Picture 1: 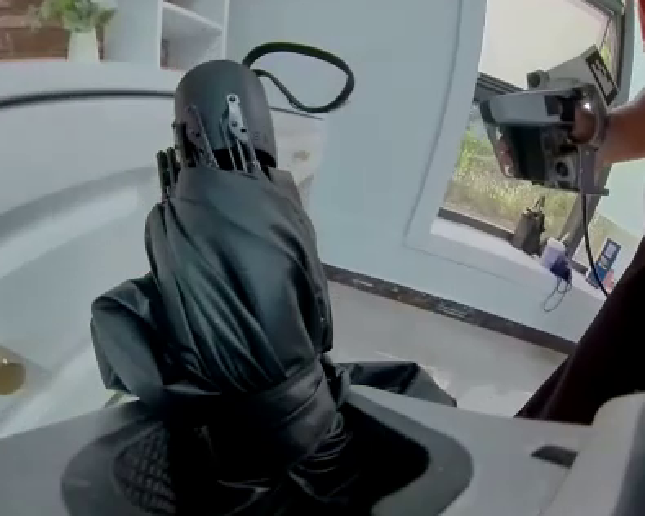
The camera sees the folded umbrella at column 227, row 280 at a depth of 7.2cm.
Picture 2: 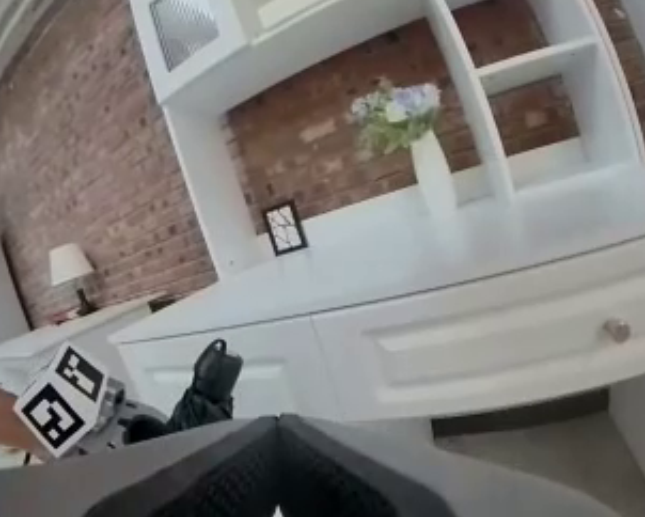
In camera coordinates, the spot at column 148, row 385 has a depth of 49.2cm.
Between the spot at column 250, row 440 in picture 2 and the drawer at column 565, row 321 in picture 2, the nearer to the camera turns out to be the spot at column 250, row 440 in picture 2.
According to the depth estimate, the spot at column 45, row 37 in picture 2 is 123.6cm from the camera.
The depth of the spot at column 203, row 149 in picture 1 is 8.4cm.
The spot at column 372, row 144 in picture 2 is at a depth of 72.6cm.
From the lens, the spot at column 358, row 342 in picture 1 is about 108.9cm away.
